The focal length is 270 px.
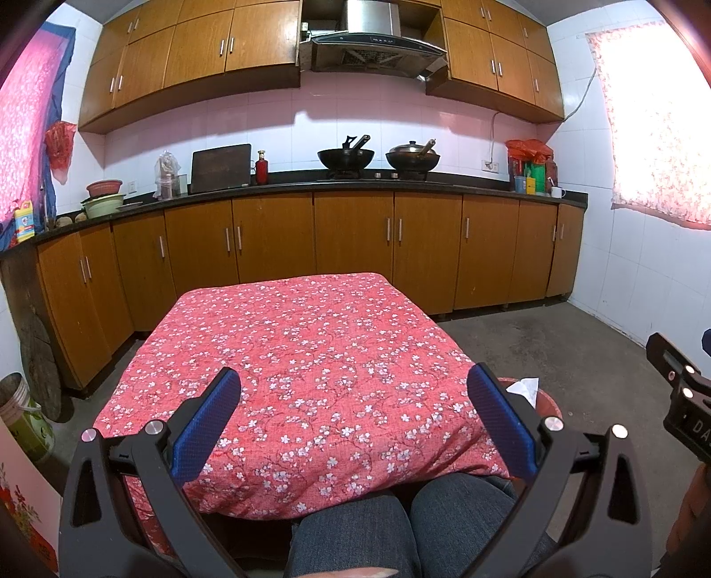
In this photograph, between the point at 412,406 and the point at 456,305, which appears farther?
the point at 456,305

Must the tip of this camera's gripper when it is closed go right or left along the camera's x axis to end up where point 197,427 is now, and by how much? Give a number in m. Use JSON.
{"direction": "left", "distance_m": 0.055}

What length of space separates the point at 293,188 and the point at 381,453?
1.130 meters

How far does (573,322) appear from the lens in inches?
54.97

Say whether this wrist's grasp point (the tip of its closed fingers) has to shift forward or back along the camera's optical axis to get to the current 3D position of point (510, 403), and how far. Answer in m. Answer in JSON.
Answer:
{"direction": "back", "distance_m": 0.052}

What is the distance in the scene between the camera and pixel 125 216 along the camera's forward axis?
101.4 cm

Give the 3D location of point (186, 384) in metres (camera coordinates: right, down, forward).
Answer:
(-0.230, 0.131, 0.308)

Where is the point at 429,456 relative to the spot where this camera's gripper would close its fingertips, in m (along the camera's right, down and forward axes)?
(0.082, 0.148, 0.120)

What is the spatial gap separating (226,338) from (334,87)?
176.3cm

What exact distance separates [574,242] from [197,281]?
7.921 ft

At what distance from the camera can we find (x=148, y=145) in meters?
1.345

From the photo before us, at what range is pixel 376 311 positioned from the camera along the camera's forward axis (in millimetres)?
541

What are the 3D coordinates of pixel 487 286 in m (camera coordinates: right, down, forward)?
(0.784, -0.012, 1.492)

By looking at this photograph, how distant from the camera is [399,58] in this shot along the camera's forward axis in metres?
1.216

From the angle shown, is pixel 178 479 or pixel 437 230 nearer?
pixel 178 479

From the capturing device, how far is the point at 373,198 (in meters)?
1.222

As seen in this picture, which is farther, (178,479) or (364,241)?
(364,241)

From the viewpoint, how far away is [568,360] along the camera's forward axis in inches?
41.34

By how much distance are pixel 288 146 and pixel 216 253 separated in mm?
870

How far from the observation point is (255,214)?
1.152 metres

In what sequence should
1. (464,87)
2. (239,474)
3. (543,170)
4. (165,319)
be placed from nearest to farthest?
(239,474)
(165,319)
(464,87)
(543,170)

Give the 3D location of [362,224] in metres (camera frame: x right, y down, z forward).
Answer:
(0.037, -0.301, 1.254)

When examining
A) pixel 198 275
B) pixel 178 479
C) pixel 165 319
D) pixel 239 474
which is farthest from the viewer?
pixel 198 275

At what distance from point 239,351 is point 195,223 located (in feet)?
3.283

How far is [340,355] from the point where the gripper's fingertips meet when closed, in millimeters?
272

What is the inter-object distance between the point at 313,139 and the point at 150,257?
3.961 feet

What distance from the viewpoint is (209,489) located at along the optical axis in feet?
0.649
